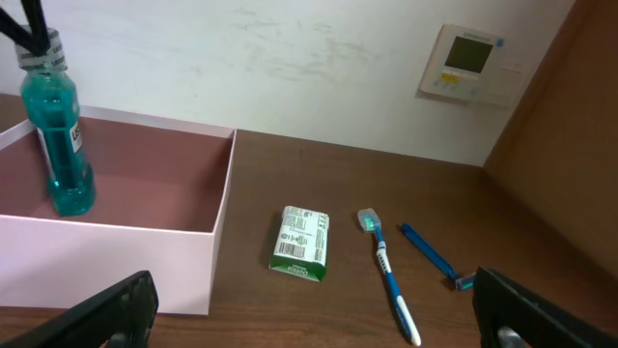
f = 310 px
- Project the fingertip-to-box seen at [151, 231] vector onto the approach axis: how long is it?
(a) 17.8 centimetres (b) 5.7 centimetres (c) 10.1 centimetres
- (c) 10.1 centimetres
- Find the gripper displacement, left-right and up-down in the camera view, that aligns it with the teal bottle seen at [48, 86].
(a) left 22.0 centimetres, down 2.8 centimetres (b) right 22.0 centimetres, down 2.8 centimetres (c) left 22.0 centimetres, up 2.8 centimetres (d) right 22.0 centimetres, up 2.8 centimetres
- (c) left 22.0 centimetres, up 2.8 centimetres
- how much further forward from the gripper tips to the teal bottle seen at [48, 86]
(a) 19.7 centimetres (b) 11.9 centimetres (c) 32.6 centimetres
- (a) 19.7 centimetres
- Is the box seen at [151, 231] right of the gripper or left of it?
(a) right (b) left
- (b) left
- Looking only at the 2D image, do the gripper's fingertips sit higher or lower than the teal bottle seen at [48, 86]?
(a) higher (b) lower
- (b) lower
